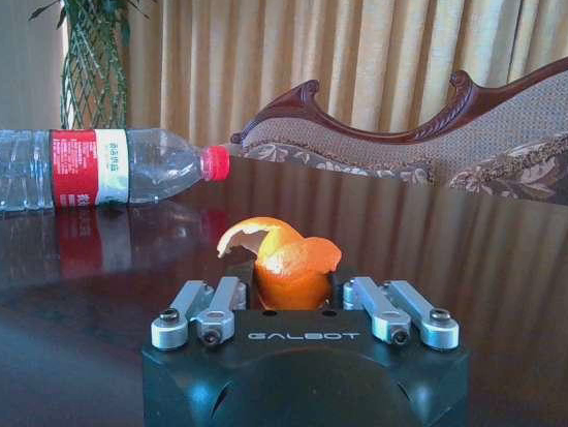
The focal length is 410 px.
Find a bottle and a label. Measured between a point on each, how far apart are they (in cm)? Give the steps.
Bottle: at (4, 171), depth ≈ 28.9 cm
Label: at (90, 158), depth ≈ 31.1 cm
Offset across the image ≈ 5.4 cm
Depth offset = 31.1 − 28.9 = 2.2 cm
Total distance = √(offset across the image² + depth offset²) = √(5.4² + 2.2²) = 5.8 cm
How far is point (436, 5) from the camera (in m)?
1.905
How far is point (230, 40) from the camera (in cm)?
231.0
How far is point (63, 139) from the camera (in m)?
0.313
